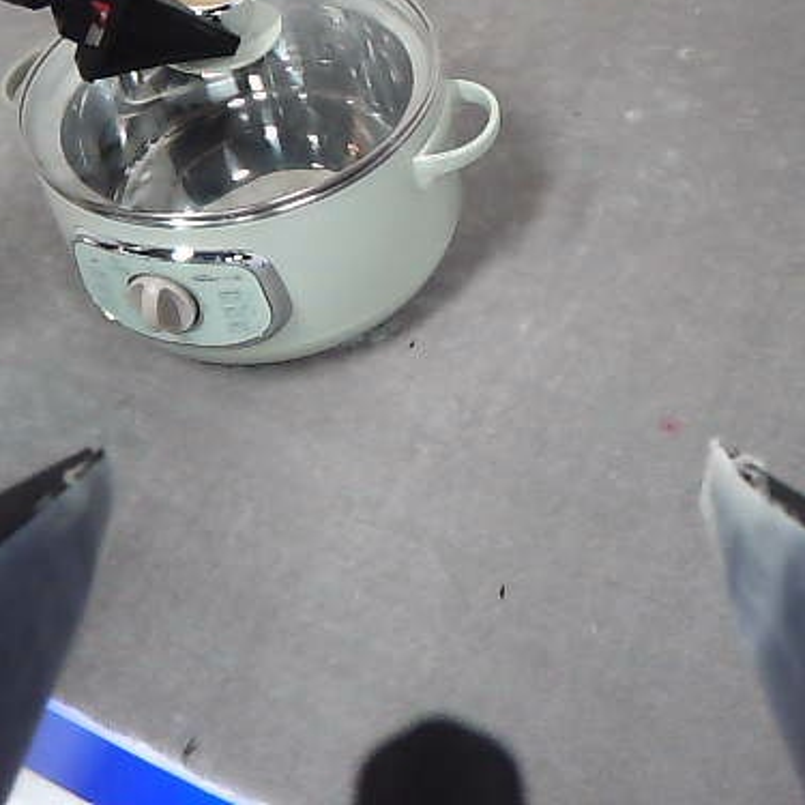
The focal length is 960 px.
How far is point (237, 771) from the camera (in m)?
0.436
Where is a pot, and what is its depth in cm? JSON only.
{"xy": [202, 230], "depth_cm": 47.9}
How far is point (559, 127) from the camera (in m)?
0.693
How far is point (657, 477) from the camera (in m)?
0.510
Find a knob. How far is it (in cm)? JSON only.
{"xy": [164, 301], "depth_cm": 50.1}
